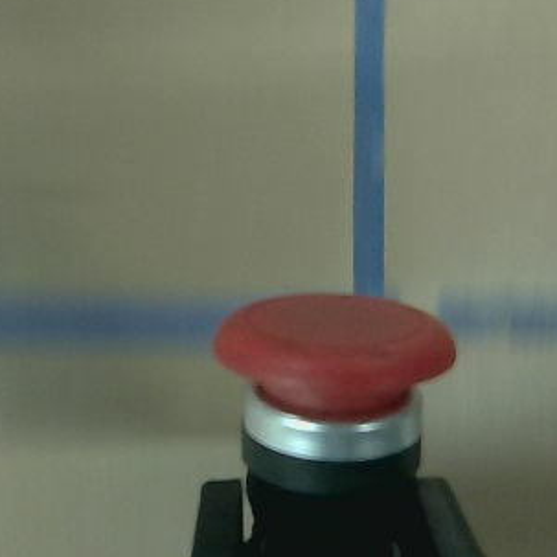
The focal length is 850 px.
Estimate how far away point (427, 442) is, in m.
0.275
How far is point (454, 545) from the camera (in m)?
0.131
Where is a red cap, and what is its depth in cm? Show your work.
Position in the image: (335, 359)
Endpoints: (217, 357), (454, 357)
Apparent size = 454 - 217 = 237 px
Real size: about 3.7 cm
Depth = focal length * real size / apparent size = 850 * 3.7 / 237 = 13.3 cm
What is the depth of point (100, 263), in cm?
27.6
